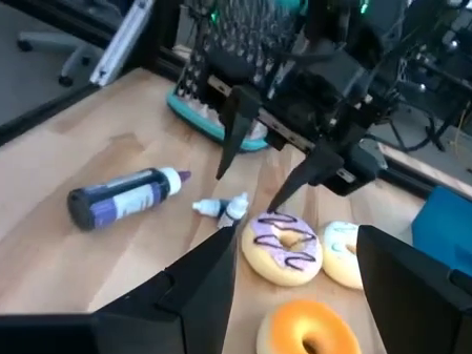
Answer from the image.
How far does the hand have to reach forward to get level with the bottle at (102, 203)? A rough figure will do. Around 6 inches forward.
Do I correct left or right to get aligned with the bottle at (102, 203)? Confirmed: left.
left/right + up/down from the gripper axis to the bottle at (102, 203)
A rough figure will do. Move the gripper 6 inches left and 2 inches down.
